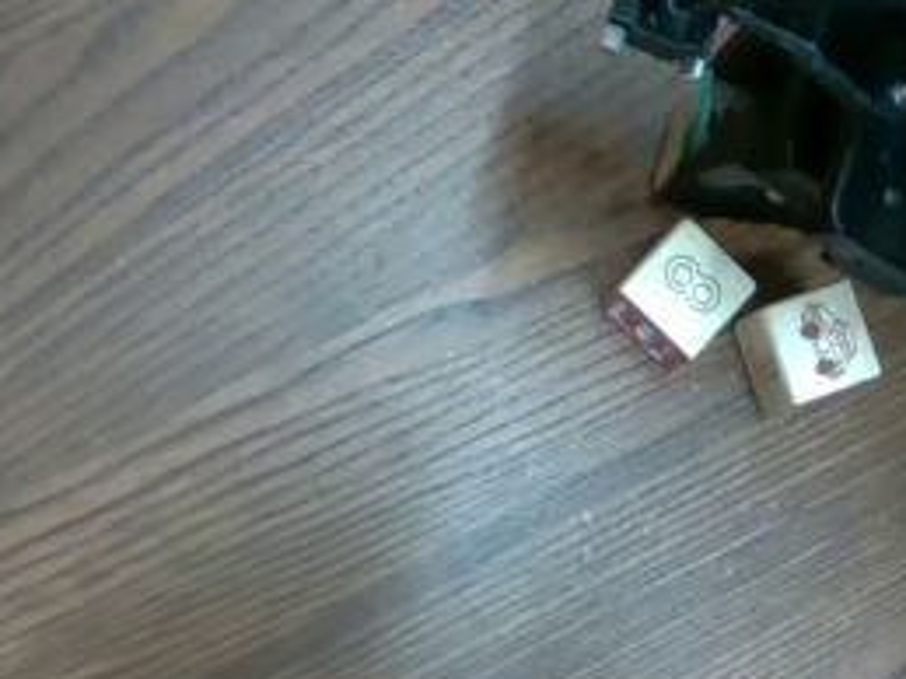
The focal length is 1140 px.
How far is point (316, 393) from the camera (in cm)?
34.6
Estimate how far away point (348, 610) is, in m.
0.343
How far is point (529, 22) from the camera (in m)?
0.360
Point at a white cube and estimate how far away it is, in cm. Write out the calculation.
Position in the image: (806, 344)
Edge pixels: (750, 370), (867, 324)
Apparent span = sqrt((867 - 750)^2 + (370 - 324)^2) = 126 px
Actual span: about 3.7 cm
Distance = focal length * actual span / apparent span = 1140 * 3.7 / 126 = 33.5 cm
